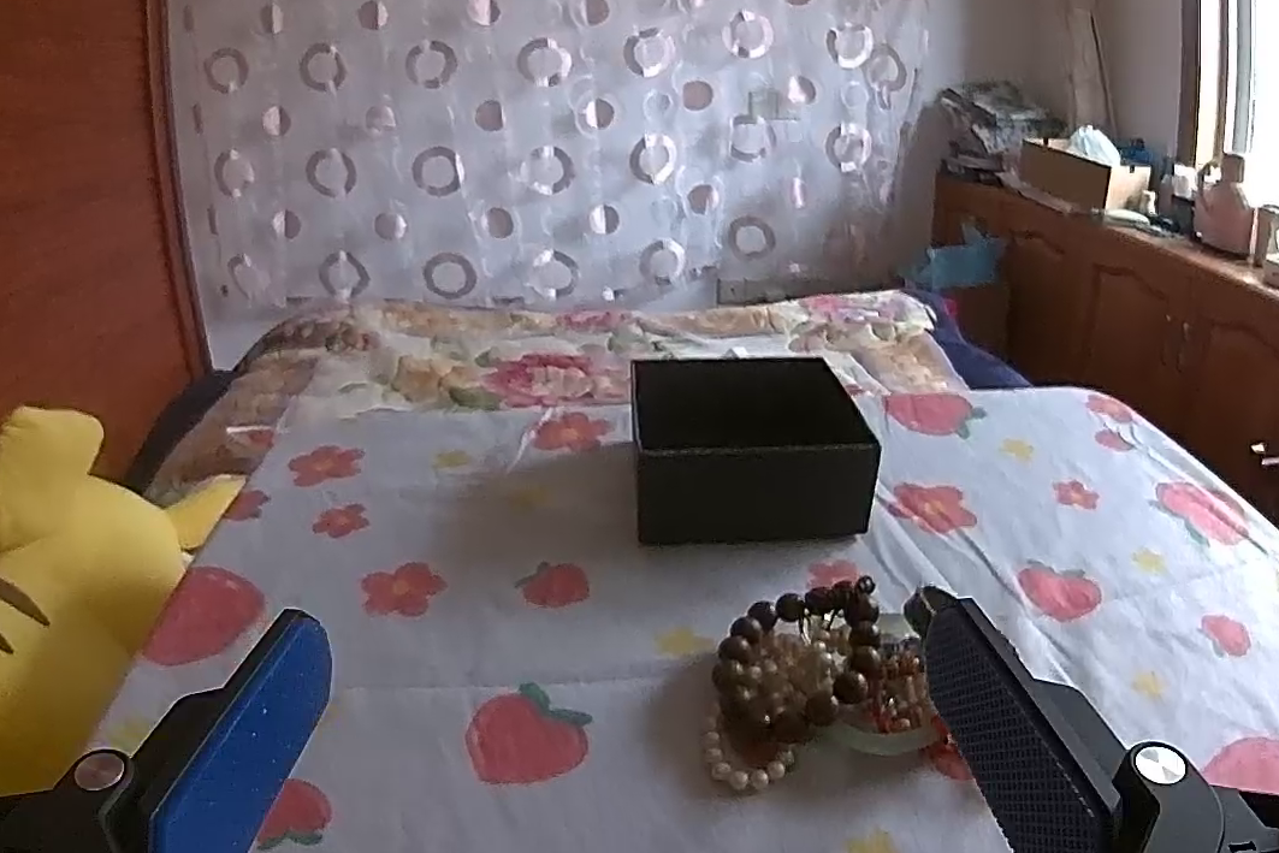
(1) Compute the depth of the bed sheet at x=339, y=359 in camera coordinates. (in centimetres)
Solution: 124.2cm
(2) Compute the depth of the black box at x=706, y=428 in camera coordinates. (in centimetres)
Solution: 47.7cm
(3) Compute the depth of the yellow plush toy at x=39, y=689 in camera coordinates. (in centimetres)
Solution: 38.6cm
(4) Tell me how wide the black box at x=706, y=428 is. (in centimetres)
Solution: 12.4cm
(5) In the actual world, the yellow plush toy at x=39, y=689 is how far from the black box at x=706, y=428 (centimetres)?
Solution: 53.2cm
